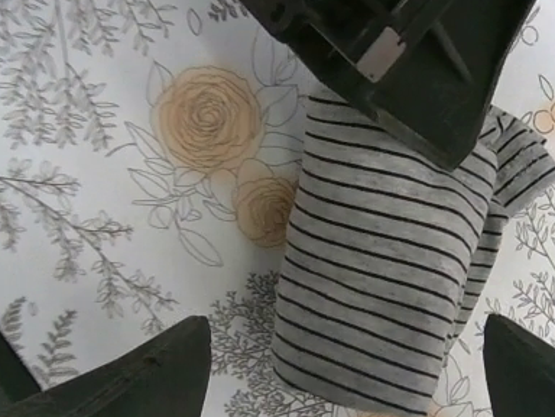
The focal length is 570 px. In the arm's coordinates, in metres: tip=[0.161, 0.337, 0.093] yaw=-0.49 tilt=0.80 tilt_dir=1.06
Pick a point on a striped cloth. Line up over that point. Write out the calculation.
Striped cloth: at (395, 236)
Spot straight below the gripper: (346, 316)
Error right in the picture: about 0.015 m
Error up in the picture: about 0.024 m
Picture right, in the arm's axes = (cos(yaw), sin(yaw)) = (cos(-0.49), sin(-0.49)) = (0.882, -0.471)
Picture up, in the arm's axes = (-sin(yaw), cos(yaw)) = (0.471, 0.882)
Move = error right * picture right + error up * picture up = 0.015 * (0.882, -0.471) + 0.024 * (0.471, 0.882) = (0.025, 0.014) m
Target = tip + move = (0.161, 0.337) + (0.025, 0.014) = (0.186, 0.351) m
Length of the move = sqrt(0.025^2 + 0.014^2) = 0.029 m
Lined up already (within 0.02 m)? 0.029 >= 0.02, so no
